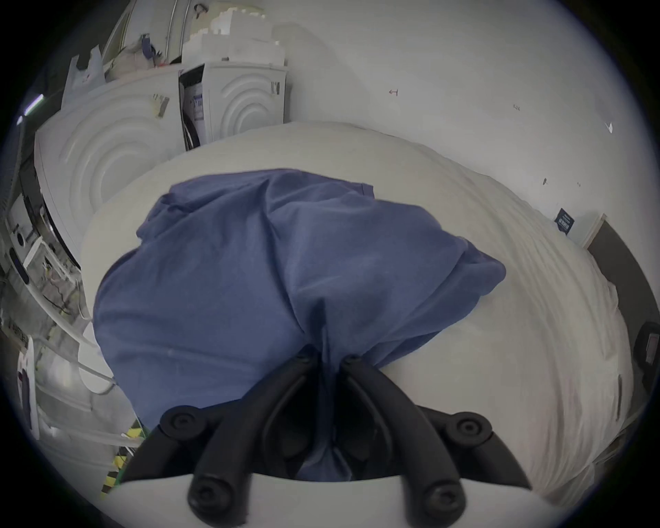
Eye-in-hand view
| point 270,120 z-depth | 33 inches |
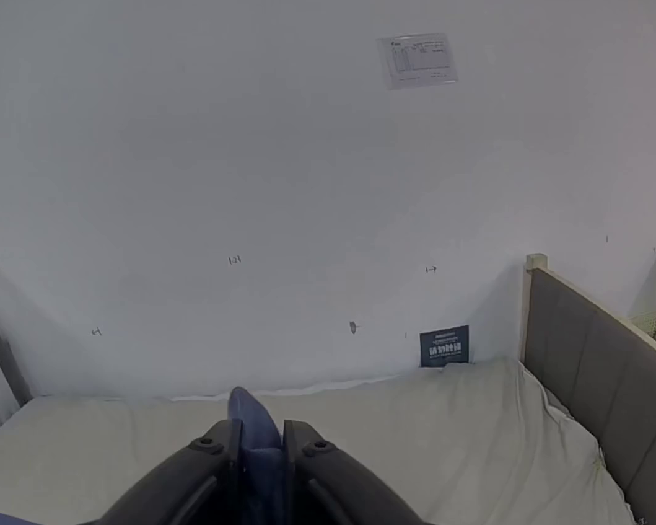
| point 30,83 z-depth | 35 inches |
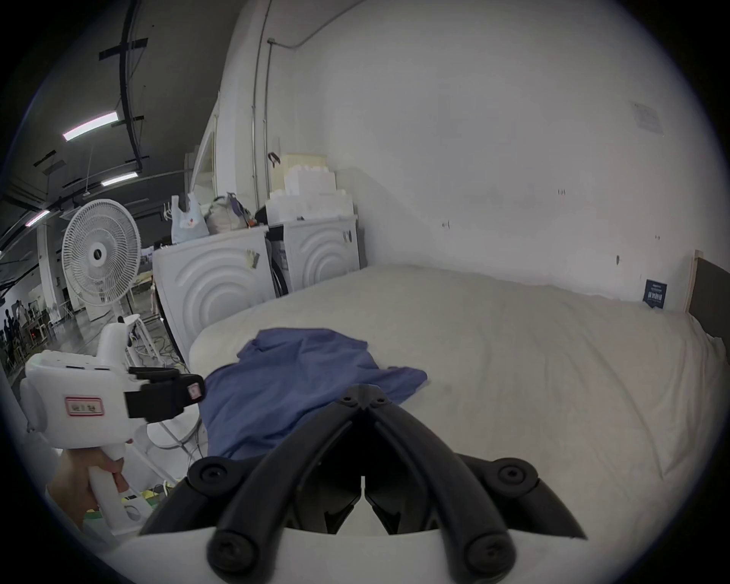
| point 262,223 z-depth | 45 inches |
